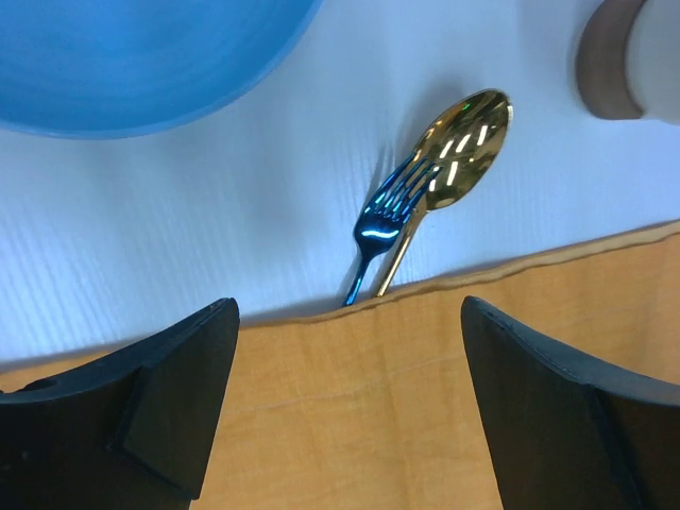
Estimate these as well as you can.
Would a person carrying the blue plate at (128,53) over to the gold spoon at (464,143) have to move it toward the right or the left side of the photo? Right.
Getting the blue fork at (380,228) to the blue plate at (128,53) means moving it which way on screen, right or left? Left.
On screen, relative to the blue plate at (128,53), is the blue fork at (380,228) up or down? Down.
relative to the gold spoon at (464,143), is the blue plate at (128,53) down or up in the photo Up.
